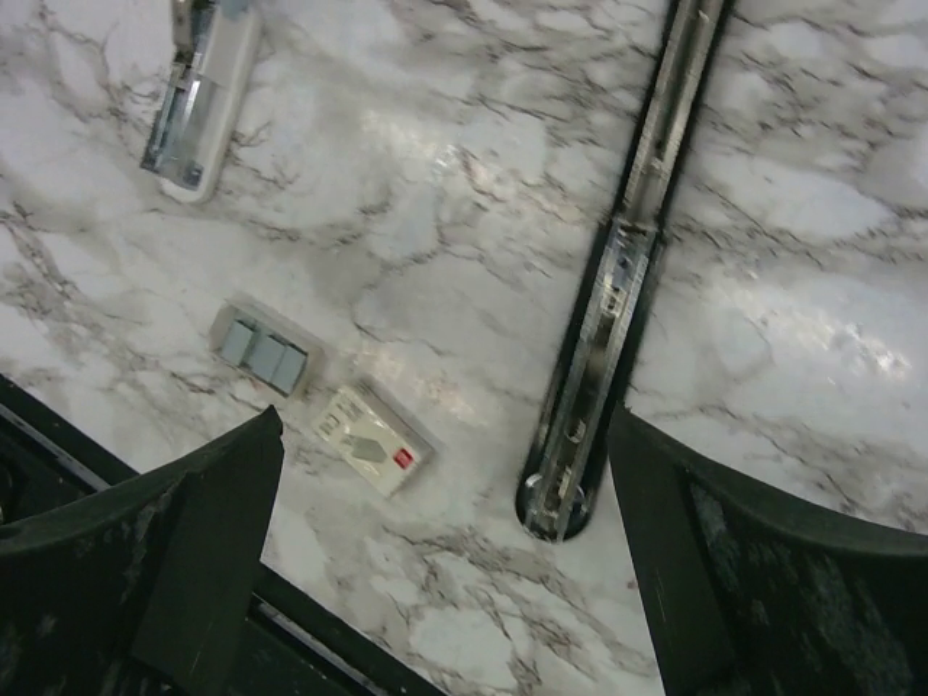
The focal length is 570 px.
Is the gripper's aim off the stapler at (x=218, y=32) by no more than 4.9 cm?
nope

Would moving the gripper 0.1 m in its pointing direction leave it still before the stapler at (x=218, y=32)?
yep

